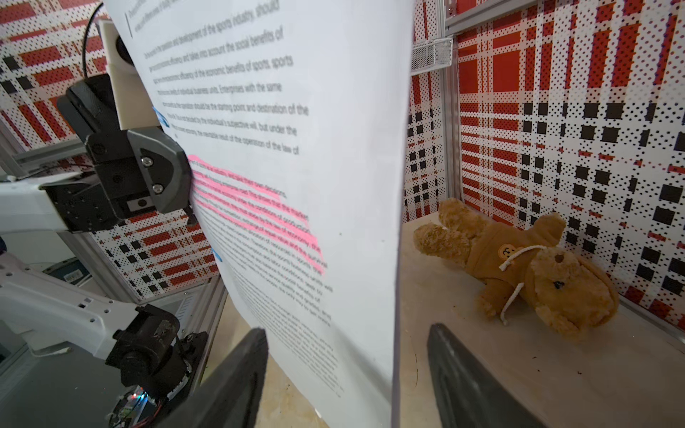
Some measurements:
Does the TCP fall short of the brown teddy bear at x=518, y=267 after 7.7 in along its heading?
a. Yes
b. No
a.

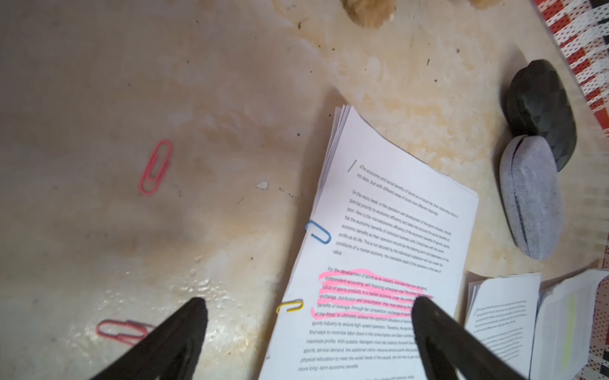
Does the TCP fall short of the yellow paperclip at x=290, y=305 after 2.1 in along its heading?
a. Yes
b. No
b.

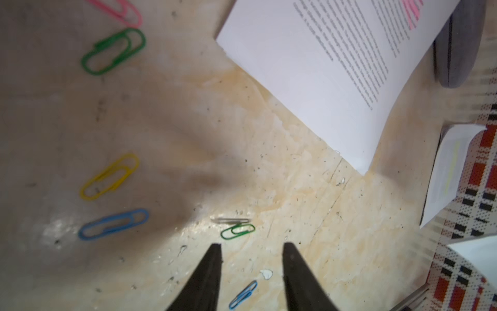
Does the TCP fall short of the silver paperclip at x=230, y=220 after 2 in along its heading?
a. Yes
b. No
b.

